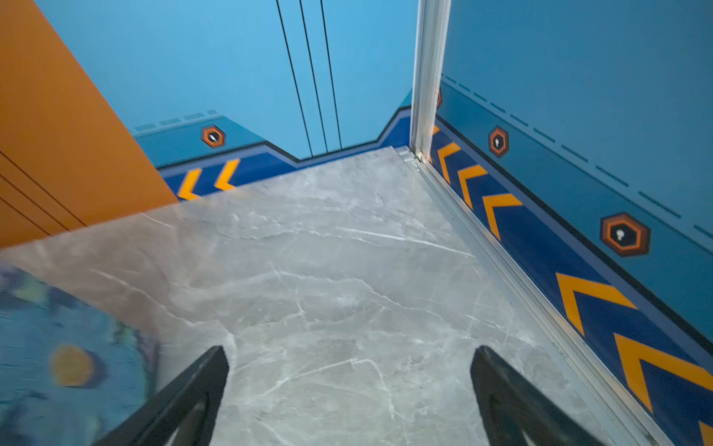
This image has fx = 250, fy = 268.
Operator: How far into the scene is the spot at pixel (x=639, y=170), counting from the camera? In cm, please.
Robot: 24.0 cm
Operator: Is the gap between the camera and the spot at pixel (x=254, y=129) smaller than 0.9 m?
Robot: Yep
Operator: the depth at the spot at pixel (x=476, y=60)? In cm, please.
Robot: 40.8 cm
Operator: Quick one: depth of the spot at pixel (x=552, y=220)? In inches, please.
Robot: 13.5 in
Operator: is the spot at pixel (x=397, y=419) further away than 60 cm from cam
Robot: Nope
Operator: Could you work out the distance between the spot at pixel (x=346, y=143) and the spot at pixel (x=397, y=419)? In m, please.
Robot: 0.503 m
